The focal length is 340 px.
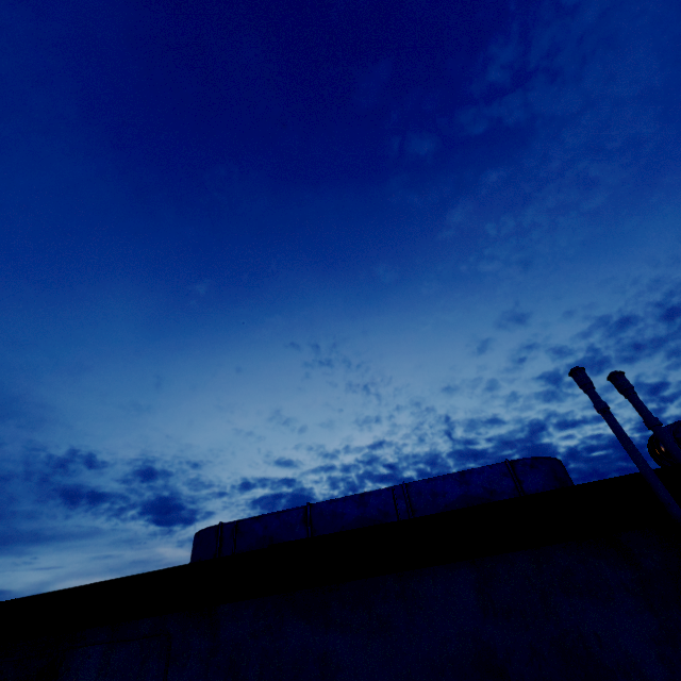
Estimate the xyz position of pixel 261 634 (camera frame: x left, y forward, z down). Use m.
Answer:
(0.49, 2.11, 1.82)

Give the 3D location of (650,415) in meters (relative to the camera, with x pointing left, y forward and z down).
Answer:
(-1.93, 2.12, 0.47)

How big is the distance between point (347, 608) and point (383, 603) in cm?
22

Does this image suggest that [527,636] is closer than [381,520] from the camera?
Yes

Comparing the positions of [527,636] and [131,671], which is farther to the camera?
[131,671]

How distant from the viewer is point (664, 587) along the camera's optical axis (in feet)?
5.72

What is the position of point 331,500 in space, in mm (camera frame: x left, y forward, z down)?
(92, 3463, 1629)

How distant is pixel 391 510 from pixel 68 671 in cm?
258

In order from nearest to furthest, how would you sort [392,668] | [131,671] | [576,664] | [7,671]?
[576,664] → [392,668] → [131,671] → [7,671]

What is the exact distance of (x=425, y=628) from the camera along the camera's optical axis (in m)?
1.91

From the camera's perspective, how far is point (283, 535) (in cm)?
339

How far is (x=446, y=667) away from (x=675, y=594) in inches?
47.9

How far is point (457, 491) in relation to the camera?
3.19 m

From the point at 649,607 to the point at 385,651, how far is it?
1.38 metres

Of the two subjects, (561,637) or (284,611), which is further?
(284,611)

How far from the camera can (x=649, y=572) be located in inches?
70.5

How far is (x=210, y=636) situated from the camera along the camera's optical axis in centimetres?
218

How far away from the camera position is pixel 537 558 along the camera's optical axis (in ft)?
6.42

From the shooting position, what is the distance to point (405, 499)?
325 centimetres

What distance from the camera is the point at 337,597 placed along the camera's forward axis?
2.12 m

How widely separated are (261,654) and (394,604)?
0.86 meters

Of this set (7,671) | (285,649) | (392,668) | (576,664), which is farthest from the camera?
(7,671)

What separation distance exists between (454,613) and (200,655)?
1599 mm
